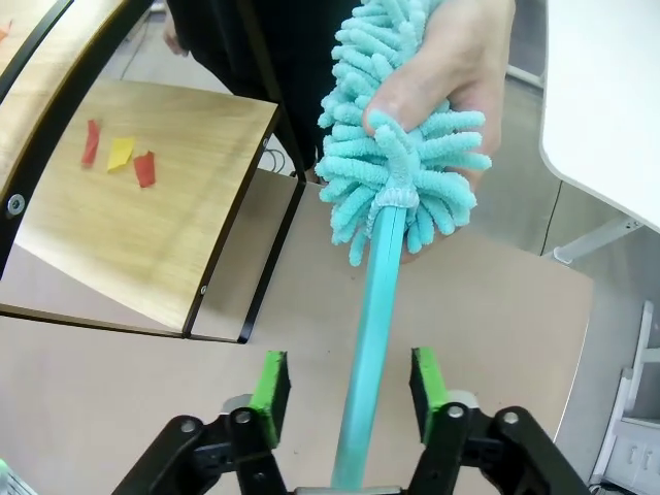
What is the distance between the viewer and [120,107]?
1.012 feet

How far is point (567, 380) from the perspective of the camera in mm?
372

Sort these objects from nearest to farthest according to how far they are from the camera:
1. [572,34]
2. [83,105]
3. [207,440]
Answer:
[207,440], [83,105], [572,34]

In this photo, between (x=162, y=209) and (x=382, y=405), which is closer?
(x=162, y=209)

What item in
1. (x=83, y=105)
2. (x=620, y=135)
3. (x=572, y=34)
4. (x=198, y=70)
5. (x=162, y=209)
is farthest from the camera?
(x=198, y=70)

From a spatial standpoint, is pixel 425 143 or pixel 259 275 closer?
pixel 425 143

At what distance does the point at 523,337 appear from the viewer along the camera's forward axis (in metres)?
0.389

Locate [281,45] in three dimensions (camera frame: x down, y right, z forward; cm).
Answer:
(-31.1, -7.0, 48.8)

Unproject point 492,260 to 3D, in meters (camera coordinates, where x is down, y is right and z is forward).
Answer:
(0.005, 0.194, 0.411)

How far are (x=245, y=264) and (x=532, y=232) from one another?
1271mm

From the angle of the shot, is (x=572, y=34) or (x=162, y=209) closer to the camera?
(x=162, y=209)

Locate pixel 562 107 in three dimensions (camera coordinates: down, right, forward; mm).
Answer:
(-230, 363, 464)

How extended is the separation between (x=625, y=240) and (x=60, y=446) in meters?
1.943

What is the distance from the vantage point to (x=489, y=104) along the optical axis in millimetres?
165

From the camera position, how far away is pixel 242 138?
28.6 cm

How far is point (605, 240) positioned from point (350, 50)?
788mm

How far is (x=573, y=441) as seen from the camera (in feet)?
3.605

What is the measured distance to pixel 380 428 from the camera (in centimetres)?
37.8

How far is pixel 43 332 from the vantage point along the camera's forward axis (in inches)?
16.79

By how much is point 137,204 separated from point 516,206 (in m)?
1.402

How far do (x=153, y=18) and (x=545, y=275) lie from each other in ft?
7.710

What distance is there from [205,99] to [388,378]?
338 millimetres

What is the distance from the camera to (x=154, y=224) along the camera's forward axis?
27.5 cm
